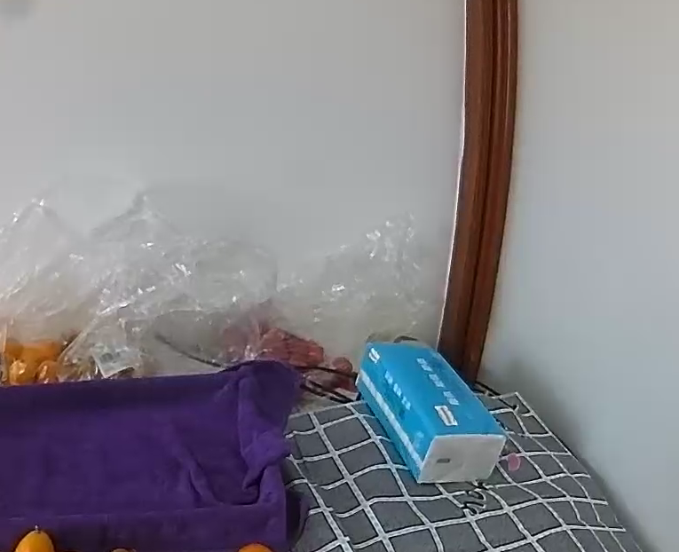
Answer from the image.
**Question:** Could you estimate how far the spot at pixel <116, 449> is from the camera, in cm?
**Answer:** 44.9 centimetres

**Question:** Give me the difference in range between the spot at pixel <586, 153> and the spot at pixel <619, 508>, the first being farther. Use cm.
**Answer:** 7.9 centimetres

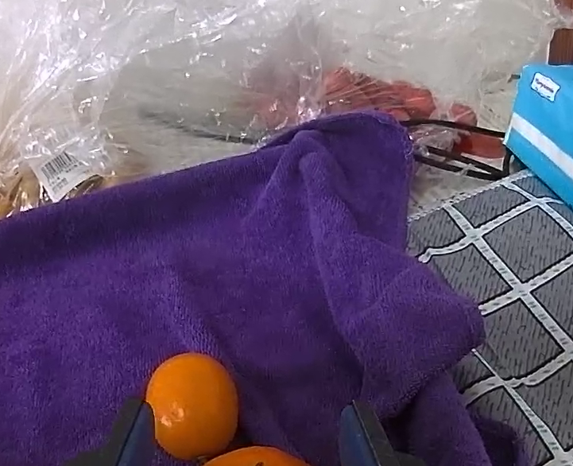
**Question:** Could you estimate how far the spot at pixel <416, 216> is from the camera, in cm?
**Answer:** 24.6 centimetres

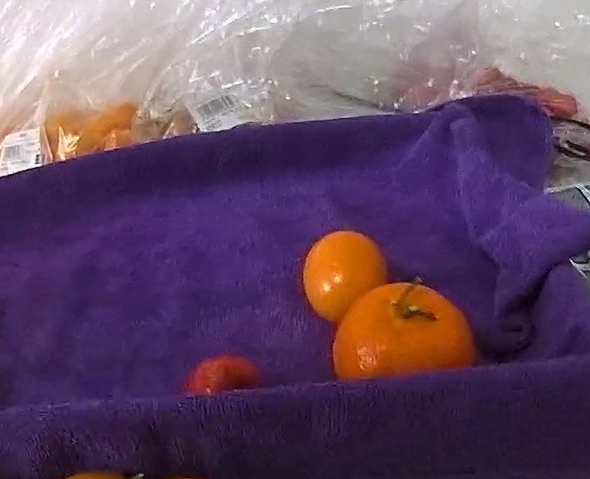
**Question:** Could you estimate how far the spot at pixel <23, 80> is from the camera, in cm?
**Answer:** 38.3 centimetres

